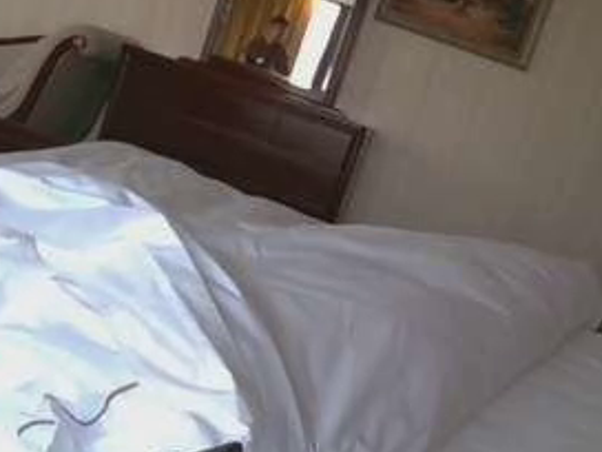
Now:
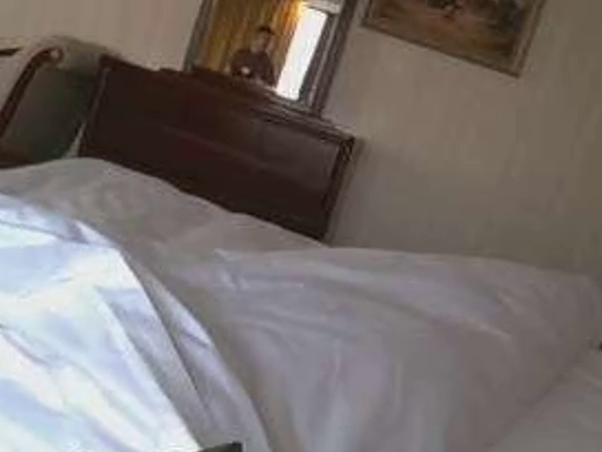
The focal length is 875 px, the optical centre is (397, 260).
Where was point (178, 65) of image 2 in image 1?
[195, 54]
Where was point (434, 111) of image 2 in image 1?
[444, 103]
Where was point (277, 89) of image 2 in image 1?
[291, 79]
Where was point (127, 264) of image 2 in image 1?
[170, 226]
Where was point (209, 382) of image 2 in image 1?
[240, 328]
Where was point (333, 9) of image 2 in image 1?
[347, 2]
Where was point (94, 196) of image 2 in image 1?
[122, 174]
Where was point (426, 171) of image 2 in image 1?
[435, 161]
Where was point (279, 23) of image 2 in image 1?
[294, 14]
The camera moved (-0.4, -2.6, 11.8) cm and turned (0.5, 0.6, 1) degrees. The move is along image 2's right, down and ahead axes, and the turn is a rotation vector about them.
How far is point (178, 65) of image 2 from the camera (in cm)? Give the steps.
Same point in image 1: (195, 54)
Lens distortion: small
Without the rotation = (195, 54) rotated by (-0.5, -0.6, -1) degrees = (182, 65)
Shift in x = 182 − 178 = 4 px, too small to triangulate
Depth by eye ≈ 413.1 cm
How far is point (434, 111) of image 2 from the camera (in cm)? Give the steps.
Same point in image 1: (444, 103)
Lens distortion: small
Without the rotation = (444, 103) rotated by (-0.5, -0.6, -1) degrees = (432, 110)
Shift in x = 432 − 434 = -2 px, too small to triangulate
Depth by eye ≈ 414.2 cm
